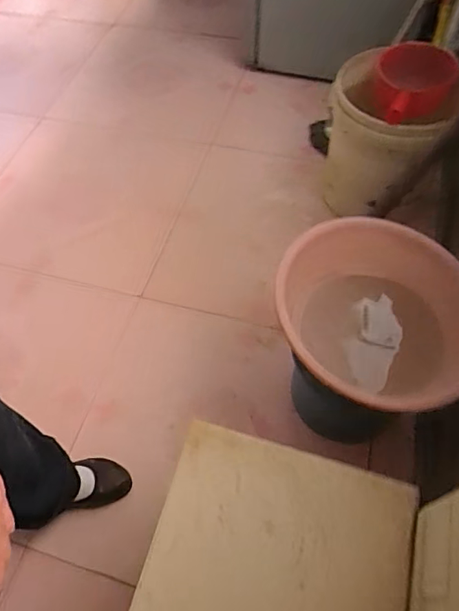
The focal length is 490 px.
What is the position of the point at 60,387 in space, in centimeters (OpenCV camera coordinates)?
(-40.3, 19.6, 115.3)

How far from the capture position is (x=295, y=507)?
611 millimetres

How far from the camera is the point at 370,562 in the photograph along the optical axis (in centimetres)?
57.4

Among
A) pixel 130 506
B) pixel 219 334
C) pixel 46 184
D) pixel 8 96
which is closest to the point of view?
pixel 130 506

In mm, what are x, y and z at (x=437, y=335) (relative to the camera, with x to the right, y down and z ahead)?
(378, 55, 916)

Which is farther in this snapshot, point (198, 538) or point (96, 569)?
point (96, 569)

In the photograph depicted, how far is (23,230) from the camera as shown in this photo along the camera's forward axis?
1379 millimetres

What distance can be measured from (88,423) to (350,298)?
63.0 centimetres

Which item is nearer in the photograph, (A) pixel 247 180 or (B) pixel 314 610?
(B) pixel 314 610

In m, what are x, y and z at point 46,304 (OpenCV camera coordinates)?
(-0.475, -0.003, 1.252)

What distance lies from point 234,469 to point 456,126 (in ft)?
2.721

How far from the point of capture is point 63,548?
0.930 meters

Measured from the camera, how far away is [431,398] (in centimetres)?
72.3

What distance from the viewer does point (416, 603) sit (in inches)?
21.70

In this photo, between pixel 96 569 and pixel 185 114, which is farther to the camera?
pixel 185 114

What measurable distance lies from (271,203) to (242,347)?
20.31 inches

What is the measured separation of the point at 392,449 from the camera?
103.9 centimetres

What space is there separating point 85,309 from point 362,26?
125.8cm

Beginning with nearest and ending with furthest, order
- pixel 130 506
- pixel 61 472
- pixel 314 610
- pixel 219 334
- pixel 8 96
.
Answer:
pixel 314 610
pixel 61 472
pixel 130 506
pixel 219 334
pixel 8 96

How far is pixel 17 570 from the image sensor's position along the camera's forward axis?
91.8 centimetres

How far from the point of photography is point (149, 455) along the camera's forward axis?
3.389ft

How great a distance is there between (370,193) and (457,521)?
38.02 inches

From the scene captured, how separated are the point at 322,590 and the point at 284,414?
1.774 ft
